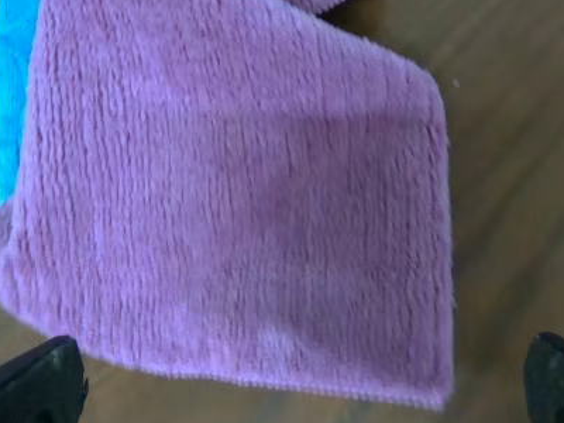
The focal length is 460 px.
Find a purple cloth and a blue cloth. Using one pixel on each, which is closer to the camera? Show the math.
Purple cloth: at (219, 233), depth ≈ 17.5 cm
Blue cloth: at (17, 45), depth ≈ 22.3 cm
Compare the depths: 17.5 < 22.3
Closer to the camera: purple cloth
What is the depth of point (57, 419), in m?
0.086
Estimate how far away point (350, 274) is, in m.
0.159
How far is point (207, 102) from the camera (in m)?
0.170
